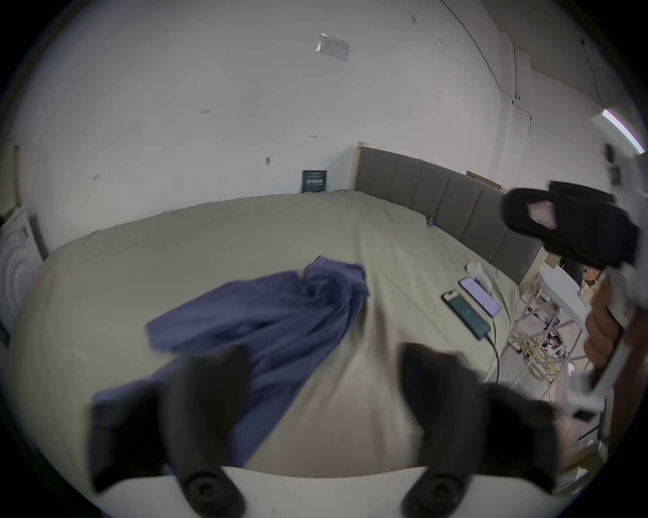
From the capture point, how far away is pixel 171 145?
608 mm

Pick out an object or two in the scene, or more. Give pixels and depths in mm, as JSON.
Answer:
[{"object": "shirt", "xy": [267, 323], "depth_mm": 299}]

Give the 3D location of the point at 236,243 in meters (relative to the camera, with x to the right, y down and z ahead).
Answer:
(-0.248, -0.045, 0.503)

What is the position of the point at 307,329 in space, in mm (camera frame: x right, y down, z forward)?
(-26, 110, 287)

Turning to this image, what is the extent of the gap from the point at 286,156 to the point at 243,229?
24.48 inches

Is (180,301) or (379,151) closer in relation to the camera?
(180,301)

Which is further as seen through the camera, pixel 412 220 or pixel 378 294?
pixel 412 220

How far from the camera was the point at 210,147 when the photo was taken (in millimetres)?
724

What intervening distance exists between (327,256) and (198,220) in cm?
51.9

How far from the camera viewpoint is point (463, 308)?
0.375 meters

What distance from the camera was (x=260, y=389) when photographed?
0.672 feet

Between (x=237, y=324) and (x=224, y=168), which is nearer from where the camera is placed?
(x=237, y=324)

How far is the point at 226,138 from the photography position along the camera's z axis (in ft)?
2.437

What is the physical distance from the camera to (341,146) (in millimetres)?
1080

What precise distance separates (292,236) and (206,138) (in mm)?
714

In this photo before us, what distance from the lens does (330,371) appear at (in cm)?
25.3

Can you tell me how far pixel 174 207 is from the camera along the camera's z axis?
2.528 ft

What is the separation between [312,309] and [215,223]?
50.2 centimetres
